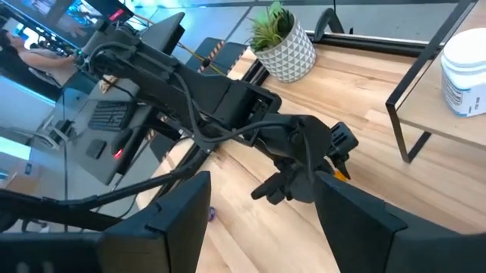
Would the white bottle remain out ahead of the end effector after it moves 4 inches forward? True or false?
True
Please tell me how far I should go up or down in the gripper's own frame to center on the white bottle.
Up by 1.8 inches
If I wanted my jaws lined up with the white bottle, how far would I slide sideways?
Right by 7.5 inches
